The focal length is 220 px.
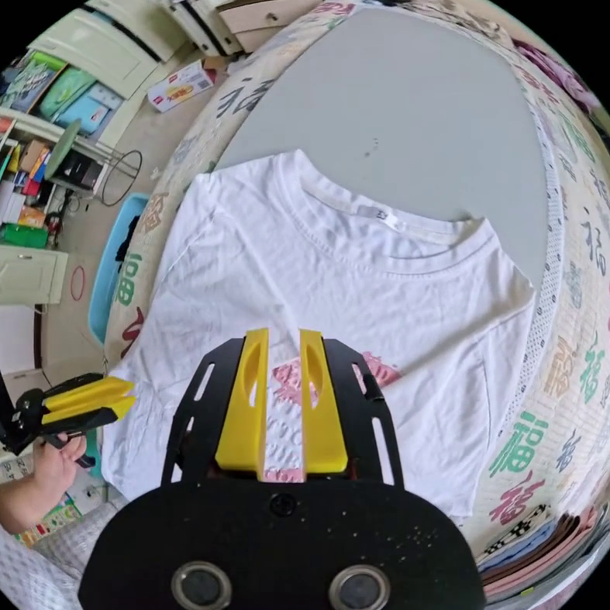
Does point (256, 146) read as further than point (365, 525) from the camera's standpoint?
Yes

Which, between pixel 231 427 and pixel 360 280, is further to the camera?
pixel 360 280

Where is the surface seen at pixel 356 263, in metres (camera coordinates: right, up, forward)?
(0.076, 0.063, 0.325)

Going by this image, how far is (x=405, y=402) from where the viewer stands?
305 millimetres

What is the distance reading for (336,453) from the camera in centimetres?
5.7

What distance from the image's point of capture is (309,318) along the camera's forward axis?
1.083 ft

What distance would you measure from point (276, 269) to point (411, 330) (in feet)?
0.75

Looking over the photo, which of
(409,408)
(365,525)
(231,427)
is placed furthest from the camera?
(409,408)

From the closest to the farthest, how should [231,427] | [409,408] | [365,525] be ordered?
[365,525] → [231,427] → [409,408]

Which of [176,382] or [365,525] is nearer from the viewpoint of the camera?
[365,525]

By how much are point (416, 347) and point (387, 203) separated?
231 millimetres

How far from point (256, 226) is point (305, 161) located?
0.15 metres

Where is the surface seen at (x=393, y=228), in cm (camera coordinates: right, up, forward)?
(13.9, 12.3, 32.5)

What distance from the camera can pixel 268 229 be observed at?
34.5 centimetres

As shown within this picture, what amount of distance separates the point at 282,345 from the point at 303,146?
35.9cm

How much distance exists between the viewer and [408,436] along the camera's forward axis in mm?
300

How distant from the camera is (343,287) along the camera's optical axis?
326 millimetres

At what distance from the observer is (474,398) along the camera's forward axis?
0.29 metres

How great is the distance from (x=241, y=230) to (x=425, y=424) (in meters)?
0.45

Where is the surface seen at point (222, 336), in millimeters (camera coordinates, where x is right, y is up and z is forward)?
(-138, -51, 347)

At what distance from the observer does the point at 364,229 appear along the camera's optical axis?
0.33 metres

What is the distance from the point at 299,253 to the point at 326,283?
0.06 metres

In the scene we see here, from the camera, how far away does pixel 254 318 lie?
340 mm
